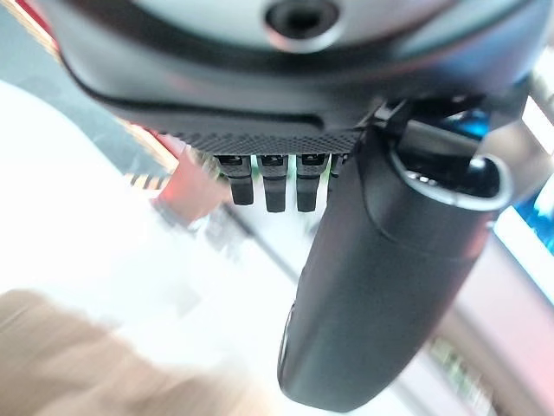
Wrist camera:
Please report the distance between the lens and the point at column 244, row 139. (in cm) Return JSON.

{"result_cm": 7.2}

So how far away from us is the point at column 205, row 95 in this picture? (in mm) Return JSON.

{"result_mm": 51}

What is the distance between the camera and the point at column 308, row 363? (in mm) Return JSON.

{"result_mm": 87}

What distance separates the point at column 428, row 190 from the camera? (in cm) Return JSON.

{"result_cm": 5.4}

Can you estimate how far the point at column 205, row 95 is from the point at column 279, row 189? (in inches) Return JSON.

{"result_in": 4.6}

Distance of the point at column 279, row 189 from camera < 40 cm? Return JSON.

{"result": true}

